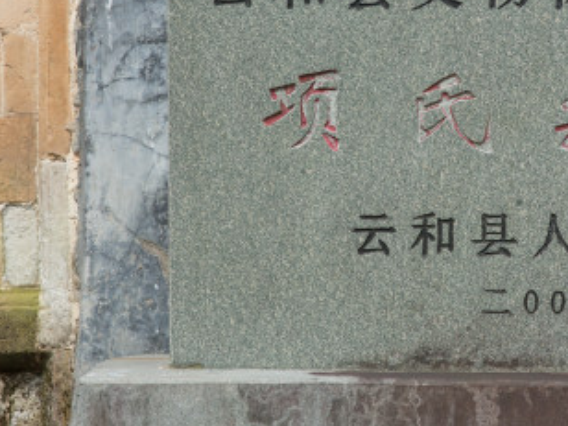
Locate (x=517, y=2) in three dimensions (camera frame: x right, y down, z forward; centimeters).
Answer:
(55, -49, 314)

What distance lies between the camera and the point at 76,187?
384 centimetres

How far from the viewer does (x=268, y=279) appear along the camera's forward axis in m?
3.25

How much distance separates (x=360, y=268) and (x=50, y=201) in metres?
1.05

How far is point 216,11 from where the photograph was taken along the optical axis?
3206 mm

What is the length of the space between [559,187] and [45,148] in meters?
1.48

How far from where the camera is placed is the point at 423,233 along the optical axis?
3.20 m

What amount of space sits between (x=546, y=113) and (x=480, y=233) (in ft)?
1.06

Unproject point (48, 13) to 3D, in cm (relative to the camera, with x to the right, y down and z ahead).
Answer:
(-64, -55, 378)

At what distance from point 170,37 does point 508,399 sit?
1147 millimetres

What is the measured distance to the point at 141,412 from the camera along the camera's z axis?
3183mm

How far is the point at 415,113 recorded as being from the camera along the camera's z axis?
3185 millimetres

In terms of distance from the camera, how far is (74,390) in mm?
3508

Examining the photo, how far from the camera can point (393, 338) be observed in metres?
3.23

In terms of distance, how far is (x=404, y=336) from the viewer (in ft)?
10.6

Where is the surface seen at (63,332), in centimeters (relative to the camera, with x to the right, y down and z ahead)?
(-61, 33, 390)

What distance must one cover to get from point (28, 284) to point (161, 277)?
41 centimetres

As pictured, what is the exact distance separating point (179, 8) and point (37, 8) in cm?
75
